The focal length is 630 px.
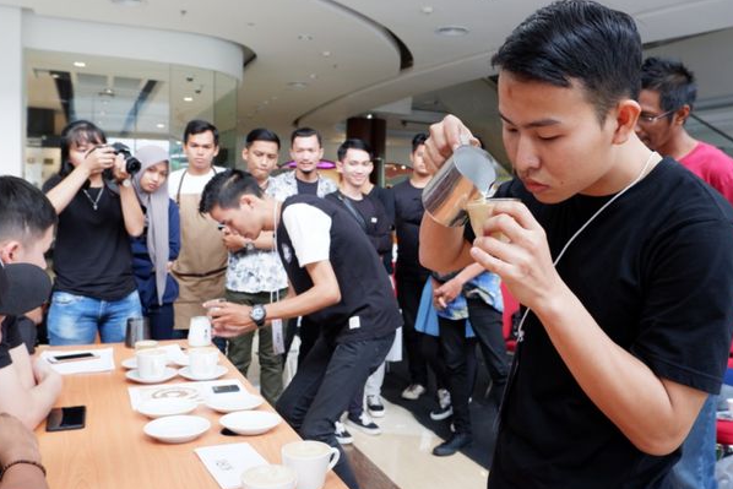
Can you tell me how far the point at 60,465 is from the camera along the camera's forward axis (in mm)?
1363

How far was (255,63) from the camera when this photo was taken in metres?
8.81

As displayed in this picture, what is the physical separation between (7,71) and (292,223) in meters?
5.49

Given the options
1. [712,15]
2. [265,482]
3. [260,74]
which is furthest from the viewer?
[260,74]

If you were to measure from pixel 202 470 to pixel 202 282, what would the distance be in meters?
2.39

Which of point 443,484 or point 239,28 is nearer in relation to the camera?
point 443,484

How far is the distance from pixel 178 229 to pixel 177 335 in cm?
66

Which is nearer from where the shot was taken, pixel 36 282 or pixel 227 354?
pixel 36 282

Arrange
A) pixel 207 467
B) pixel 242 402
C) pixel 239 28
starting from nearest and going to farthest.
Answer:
pixel 207 467, pixel 242 402, pixel 239 28

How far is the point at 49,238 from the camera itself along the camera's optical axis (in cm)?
185

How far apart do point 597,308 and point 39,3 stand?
22.4ft

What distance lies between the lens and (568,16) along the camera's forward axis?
31.4 inches

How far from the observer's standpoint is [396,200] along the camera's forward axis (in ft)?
13.4

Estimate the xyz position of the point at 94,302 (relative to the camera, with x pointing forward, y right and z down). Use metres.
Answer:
(2.84, -1.21, 0.26)

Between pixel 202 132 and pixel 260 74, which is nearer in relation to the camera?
pixel 202 132

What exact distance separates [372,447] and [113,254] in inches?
64.5

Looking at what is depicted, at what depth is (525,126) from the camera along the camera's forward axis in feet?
2.69

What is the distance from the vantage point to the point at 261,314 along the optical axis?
2.17 metres

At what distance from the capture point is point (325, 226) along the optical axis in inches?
87.1

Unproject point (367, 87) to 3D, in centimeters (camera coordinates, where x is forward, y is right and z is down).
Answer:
(1037, 1, -261)

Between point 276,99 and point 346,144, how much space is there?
8.14 metres

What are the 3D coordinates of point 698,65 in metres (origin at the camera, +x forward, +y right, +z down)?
(9.94, 5.36, -2.89)

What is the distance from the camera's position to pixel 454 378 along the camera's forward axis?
341 cm
